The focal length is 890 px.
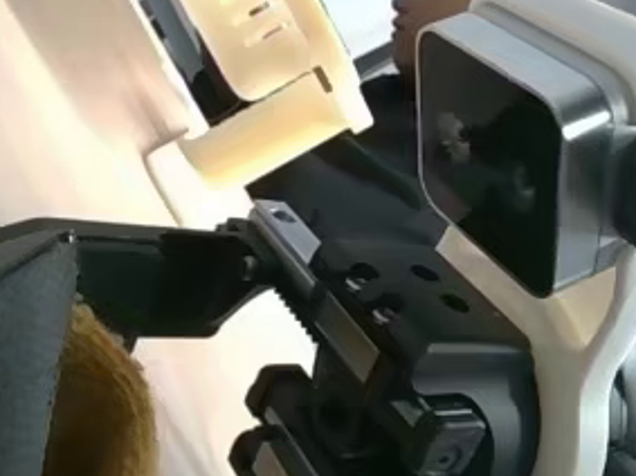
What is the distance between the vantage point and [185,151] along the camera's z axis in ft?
1.619

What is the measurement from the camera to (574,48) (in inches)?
5.38

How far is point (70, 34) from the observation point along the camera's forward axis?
1.426 ft

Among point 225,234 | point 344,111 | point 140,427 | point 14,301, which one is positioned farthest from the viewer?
point 344,111

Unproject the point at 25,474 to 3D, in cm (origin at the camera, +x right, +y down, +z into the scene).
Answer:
(-2.9, 2.3, 8.8)

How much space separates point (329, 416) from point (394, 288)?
0.088 feet

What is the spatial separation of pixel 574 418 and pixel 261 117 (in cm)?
34.5

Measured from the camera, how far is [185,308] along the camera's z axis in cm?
18.5

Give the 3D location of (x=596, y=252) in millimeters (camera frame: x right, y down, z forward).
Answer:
(43, 2, 138)

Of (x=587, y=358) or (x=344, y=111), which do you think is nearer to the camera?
(x=587, y=358)

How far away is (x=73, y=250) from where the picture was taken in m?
0.105

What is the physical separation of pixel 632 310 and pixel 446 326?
0.100ft

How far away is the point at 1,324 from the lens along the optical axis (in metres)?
0.080

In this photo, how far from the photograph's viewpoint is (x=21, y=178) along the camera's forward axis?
270mm

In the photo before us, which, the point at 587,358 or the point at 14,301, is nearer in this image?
the point at 14,301

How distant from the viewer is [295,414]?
172mm

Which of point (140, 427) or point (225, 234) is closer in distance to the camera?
point (140, 427)

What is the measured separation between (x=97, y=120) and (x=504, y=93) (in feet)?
0.976

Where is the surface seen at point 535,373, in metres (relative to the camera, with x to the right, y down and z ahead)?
(0.038, 0.024, 0.156)

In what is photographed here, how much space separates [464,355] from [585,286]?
0.90 inches

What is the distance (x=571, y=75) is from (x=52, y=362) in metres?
0.084

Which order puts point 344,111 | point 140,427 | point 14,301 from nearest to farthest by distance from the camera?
point 14,301 < point 140,427 < point 344,111

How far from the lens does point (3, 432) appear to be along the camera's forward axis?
8.0 centimetres
